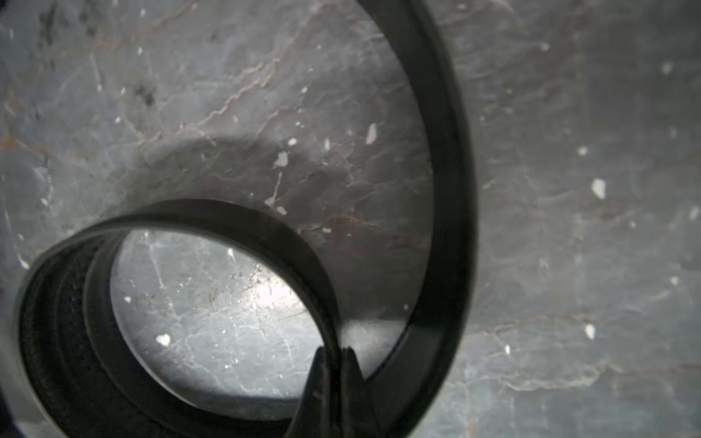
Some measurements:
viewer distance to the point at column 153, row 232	11.5 cm
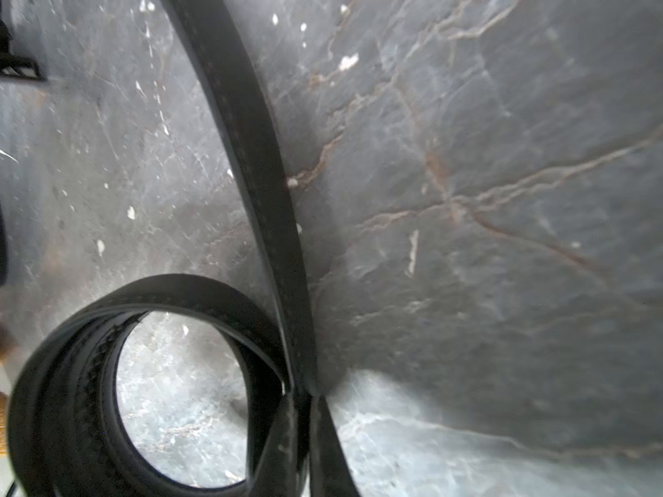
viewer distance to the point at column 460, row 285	8.9 cm
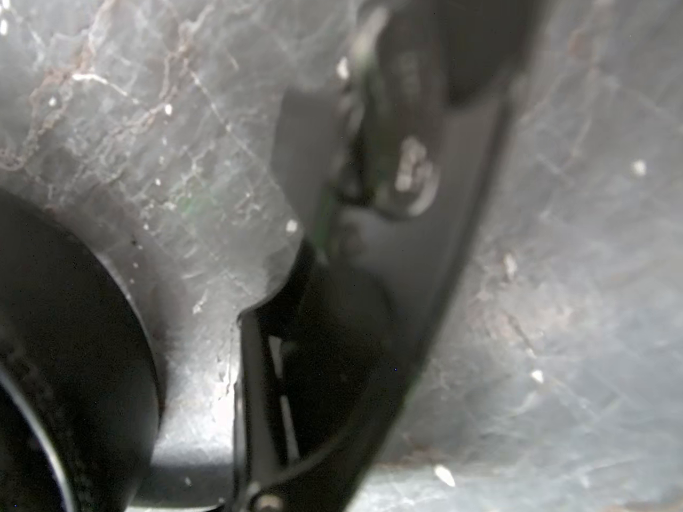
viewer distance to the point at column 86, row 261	8.2 cm
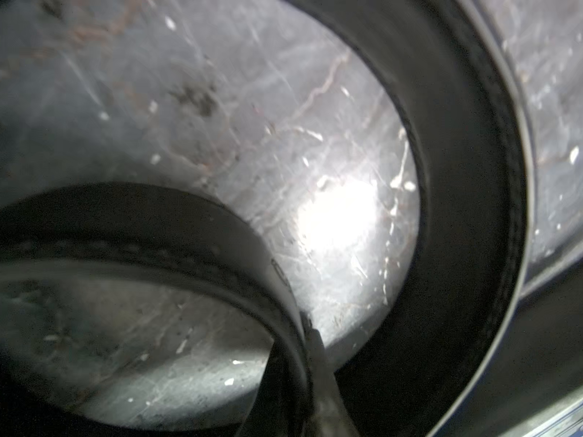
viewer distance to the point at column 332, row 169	7.4 cm
